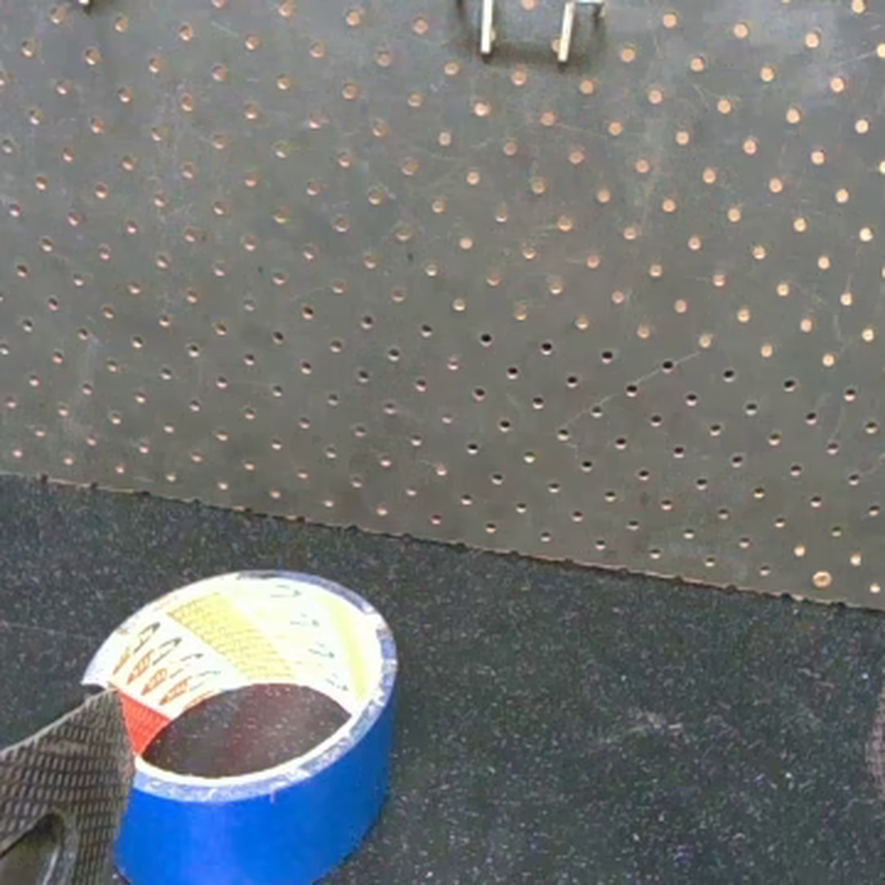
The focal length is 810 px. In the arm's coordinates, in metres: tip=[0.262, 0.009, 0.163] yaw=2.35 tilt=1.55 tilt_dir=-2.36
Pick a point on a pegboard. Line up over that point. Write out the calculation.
Pegboard: at (770, 303)
Going straight down, the gripper lands: below the image
Gap right in the image ≈ 0.105 m
Gap up in the image ≈ 0.240 m
Image right, in the arm's axes = (cos(yaw), sin(yaw)) = (cos(2.35), sin(2.35)) = (-0.703, 0.711)
Image up, in the arm's axes = (-sin(yaw), cos(yaw)) = (-0.711, -0.703)
Move = gap right × image right + gap up × image up = 0.105 × (-0.703, 0.711) + 0.240 × (-0.711, -0.703) = (-0.244, -0.094) m
New position = tip + move = (0.262, 0.009) + (-0.244, -0.094) = (0.018, -0.085) m
Distance to move = √((-0.244)² + (-0.094)²) = 0.261 m
Lined up already (within 0.02 m)? 0.261 ≥ 0.02, so no
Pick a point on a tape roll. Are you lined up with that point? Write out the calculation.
Tape roll: at (247, 667)
Going straight down, the gripper lands: below the image
Gap right in the image ≈ -0.077 m
Gap up in the image ≈ 0.140 m
Image right, in the arm's axes = (cos(yaw), sin(yaw)) = (cos(2.35), sin(2.35)) = (-0.703, 0.711)
Image up, in the arm's axes = (-sin(yaw), cos(yaw)) = (-0.711, -0.703)
Move = gap right × image right + gap up × image up = -0.077 × (-0.703, 0.711) + 0.140 × (-0.711, -0.703) = (-0.045, -0.153) m
New position = tip + move = (0.262, 0.009) + (-0.045, -0.153) = (0.217, -0.144) m
Distance to move = √((-0.045)² + (-0.153)²) = 0.159 m
Lined up (within 0.02 m)? 0.159 ≥ 0.02, so no
